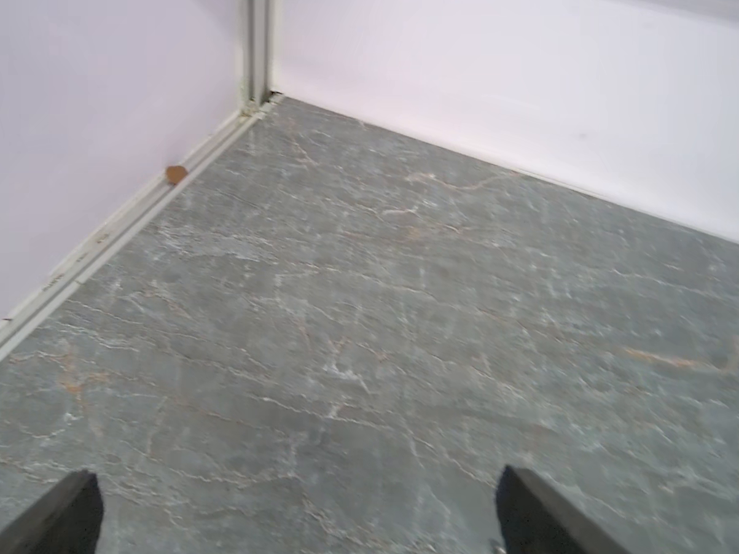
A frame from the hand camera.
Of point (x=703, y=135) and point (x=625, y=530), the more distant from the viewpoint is point (x=703, y=135).
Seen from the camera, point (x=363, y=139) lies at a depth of 19.4 inches.
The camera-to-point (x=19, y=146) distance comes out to 10.6 inches.
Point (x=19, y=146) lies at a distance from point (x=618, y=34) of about 22.0 inches.
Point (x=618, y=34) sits 18.1 inches from the camera.
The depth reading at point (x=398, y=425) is 11.2 inches.
